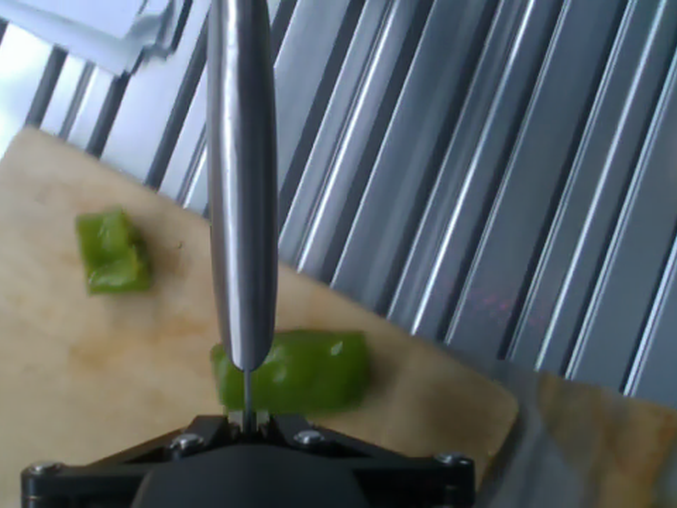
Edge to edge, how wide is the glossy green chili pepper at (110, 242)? It measures about 3.5 centimeters.
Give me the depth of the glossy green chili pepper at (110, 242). The camera is 34.1 centimeters from the glossy green chili pepper at (110, 242).
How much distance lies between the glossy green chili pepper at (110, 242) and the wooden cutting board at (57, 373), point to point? About 8.4 centimeters apart.
